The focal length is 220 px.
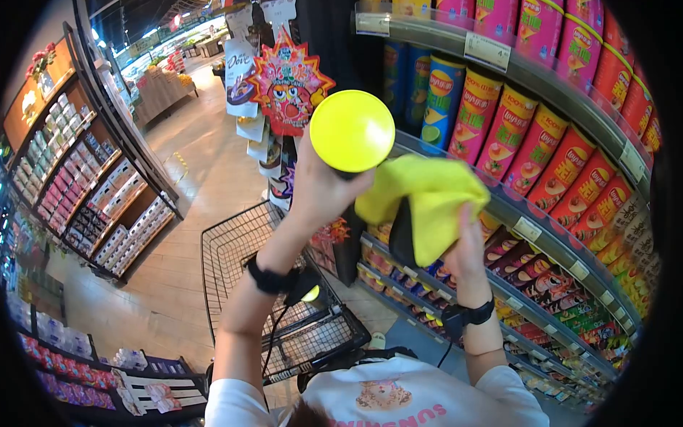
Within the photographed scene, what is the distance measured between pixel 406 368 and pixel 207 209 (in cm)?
205.6

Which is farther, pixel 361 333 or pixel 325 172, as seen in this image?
pixel 361 333

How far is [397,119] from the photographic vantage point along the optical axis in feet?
1.688

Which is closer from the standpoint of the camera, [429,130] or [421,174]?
[421,174]

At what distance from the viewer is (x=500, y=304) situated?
0.612 meters

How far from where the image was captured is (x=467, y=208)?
25.0 cm

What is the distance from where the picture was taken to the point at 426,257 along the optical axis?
0.309 metres

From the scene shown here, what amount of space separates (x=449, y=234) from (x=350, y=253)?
78.9 centimetres

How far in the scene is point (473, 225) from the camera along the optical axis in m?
0.259

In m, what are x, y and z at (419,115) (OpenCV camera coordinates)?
(0.189, -0.229, 0.467)

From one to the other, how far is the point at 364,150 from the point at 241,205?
1.967 metres

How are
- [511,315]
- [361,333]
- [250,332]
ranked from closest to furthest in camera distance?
[250,332] < [361,333] < [511,315]

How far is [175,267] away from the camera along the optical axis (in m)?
1.507

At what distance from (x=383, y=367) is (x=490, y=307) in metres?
0.231

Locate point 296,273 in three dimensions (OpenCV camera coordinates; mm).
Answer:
(-66, 88, 311)

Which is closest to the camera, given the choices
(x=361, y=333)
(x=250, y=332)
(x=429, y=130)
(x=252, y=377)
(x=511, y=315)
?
(x=252, y=377)

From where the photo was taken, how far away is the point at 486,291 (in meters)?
0.283

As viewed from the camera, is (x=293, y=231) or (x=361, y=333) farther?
(x=361, y=333)

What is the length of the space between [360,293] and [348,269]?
0.398 metres

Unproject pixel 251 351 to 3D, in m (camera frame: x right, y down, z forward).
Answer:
(-0.123, 0.197, 0.250)

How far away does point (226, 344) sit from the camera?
0.241 meters

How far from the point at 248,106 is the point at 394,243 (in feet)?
1.351

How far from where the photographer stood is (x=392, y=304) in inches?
51.05
